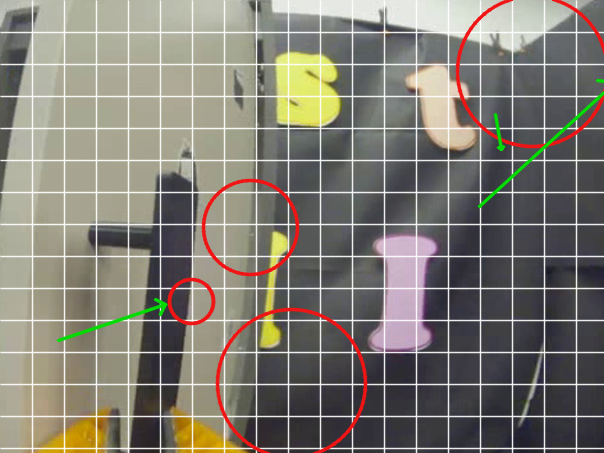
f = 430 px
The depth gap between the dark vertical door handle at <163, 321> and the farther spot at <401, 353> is 76 centimetres.
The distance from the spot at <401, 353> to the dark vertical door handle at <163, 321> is 85 centimetres.
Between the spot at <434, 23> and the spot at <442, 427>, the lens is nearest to the spot at <442, 427>.
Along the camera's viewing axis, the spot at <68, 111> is 12 centimetres out.
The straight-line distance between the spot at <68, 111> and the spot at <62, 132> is 1 centimetre.
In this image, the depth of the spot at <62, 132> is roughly 11 centimetres.
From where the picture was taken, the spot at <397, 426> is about 86 centimetres away.
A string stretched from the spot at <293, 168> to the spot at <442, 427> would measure 77 centimetres.
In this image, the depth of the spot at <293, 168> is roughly 95 centimetres.
